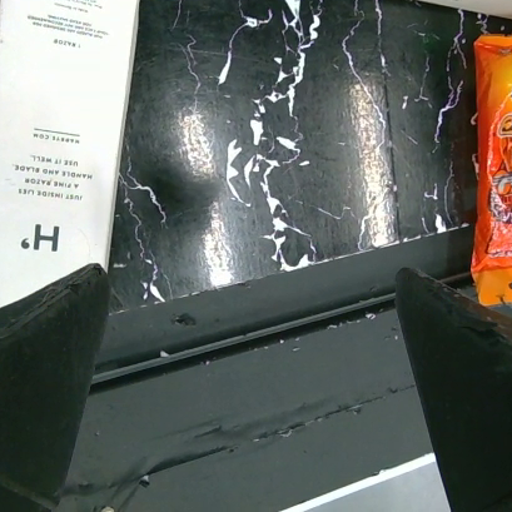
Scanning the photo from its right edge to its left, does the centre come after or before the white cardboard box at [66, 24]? Before
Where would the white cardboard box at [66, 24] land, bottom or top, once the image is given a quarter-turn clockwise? Top
